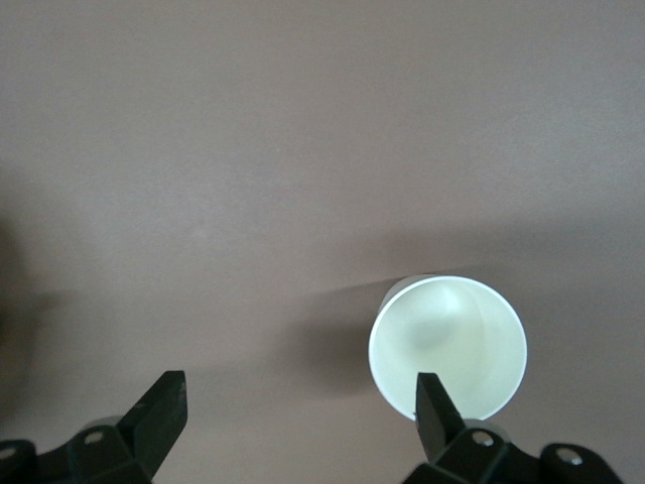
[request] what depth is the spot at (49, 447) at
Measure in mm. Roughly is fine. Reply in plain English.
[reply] The spot at (49, 447) lies at roughly 295 mm from the camera.
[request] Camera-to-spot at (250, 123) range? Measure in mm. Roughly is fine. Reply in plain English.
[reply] From the lens, the spot at (250, 123) is about 274 mm away.
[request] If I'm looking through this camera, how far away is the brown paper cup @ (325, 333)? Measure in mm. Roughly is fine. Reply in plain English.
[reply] I can't tell, because I don't see any brown paper cup.
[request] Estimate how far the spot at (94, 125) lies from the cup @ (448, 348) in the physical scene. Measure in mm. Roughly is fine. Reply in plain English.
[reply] The distance separating the cup @ (448, 348) and the spot at (94, 125) is roughly 297 mm.
